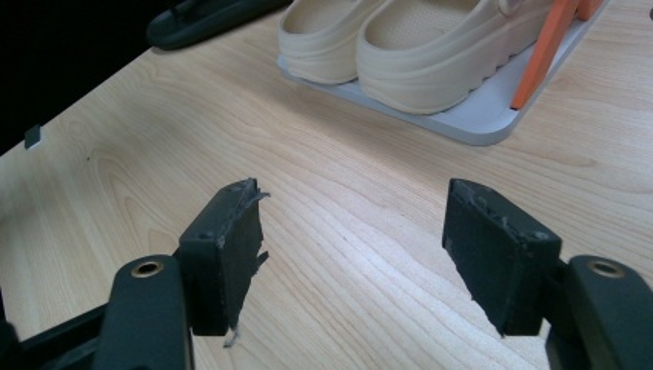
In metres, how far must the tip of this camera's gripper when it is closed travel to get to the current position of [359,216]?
0.117

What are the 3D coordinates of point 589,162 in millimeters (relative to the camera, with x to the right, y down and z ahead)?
(160, -13, 202)

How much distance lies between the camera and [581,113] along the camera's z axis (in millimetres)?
224

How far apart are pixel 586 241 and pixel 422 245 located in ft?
0.278

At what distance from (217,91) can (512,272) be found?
1.194 feet

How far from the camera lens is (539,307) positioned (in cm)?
7.1

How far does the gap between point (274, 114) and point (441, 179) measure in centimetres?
16.9

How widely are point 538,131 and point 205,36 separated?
16.44 inches

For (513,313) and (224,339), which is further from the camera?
(224,339)

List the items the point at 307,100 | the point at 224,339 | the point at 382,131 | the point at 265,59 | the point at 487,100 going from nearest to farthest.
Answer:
1. the point at 224,339
2. the point at 487,100
3. the point at 382,131
4. the point at 307,100
5. the point at 265,59

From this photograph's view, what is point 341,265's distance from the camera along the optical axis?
211mm

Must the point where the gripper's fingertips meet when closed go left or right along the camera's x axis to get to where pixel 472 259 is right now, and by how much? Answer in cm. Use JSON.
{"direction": "right", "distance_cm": 2.9}

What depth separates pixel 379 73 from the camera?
0.228 m

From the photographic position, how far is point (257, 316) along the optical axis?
20.7 cm

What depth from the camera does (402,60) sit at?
0.215 m

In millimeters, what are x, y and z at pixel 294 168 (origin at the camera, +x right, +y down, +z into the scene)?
(-25, -13, 271)

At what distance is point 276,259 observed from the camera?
227 mm

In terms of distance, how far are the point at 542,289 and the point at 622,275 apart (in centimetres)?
1.4

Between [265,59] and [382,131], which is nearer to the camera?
[382,131]

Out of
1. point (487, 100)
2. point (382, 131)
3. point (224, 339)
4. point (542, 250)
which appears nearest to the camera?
point (542, 250)

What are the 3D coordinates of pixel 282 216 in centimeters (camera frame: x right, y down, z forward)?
(-3.2, 2.3, 24.6)

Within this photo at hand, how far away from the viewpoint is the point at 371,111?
0.930 ft

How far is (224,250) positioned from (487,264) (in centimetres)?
6.0

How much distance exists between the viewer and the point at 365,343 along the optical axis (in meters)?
0.181

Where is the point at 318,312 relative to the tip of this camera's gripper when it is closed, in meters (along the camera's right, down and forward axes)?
(-0.013, 0.069, 0.086)

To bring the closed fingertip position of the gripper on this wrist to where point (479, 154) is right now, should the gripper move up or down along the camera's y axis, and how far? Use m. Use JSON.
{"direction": "up", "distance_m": 0.027}

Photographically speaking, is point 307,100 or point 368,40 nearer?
point 368,40
